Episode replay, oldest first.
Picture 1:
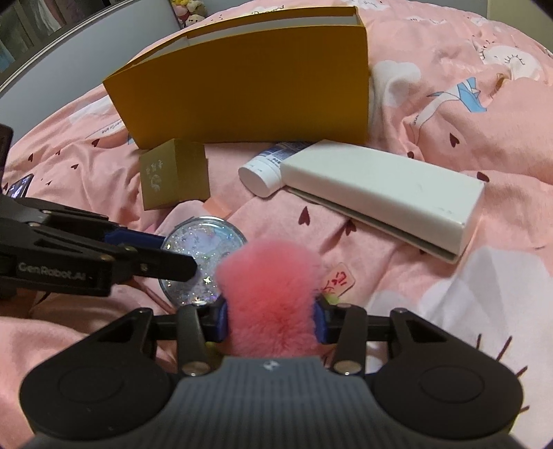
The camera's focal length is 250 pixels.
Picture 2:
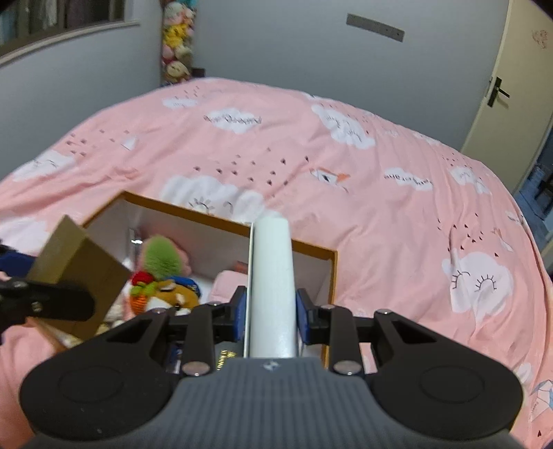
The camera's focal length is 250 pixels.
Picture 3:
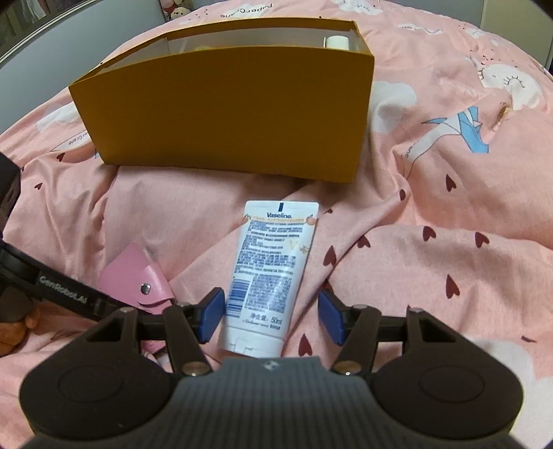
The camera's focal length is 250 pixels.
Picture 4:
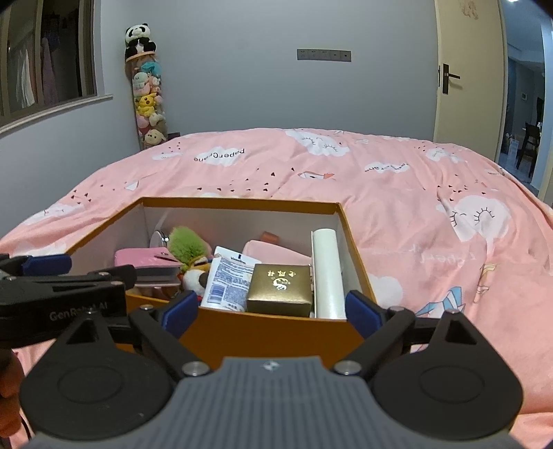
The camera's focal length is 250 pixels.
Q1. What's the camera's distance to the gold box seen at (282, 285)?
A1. 24.2 centimetres

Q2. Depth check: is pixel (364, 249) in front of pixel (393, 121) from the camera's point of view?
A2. Yes

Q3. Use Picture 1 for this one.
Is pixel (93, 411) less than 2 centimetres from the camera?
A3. No

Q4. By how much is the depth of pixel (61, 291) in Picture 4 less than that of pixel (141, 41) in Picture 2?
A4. 128.8 centimetres

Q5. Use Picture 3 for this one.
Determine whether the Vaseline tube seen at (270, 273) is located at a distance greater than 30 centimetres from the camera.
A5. No

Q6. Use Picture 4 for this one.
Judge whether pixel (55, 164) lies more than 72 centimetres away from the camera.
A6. Yes

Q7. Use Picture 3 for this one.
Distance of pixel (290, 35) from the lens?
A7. 28.3 centimetres

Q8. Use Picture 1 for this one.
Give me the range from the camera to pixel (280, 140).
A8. 25.6 centimetres

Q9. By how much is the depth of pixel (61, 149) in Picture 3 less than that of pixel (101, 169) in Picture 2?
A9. 17.9 centimetres

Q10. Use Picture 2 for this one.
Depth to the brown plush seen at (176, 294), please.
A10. 26.3 centimetres

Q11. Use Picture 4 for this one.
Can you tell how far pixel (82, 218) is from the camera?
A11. 44.7 centimetres

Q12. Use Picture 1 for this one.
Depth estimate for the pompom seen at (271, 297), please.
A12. 11.0 centimetres

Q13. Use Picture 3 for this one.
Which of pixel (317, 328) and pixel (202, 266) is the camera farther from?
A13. Pixel (202, 266)

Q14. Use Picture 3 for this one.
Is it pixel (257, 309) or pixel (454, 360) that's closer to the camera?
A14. Pixel (454, 360)

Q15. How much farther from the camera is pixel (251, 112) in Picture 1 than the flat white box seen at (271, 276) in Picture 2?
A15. 9.7 centimetres

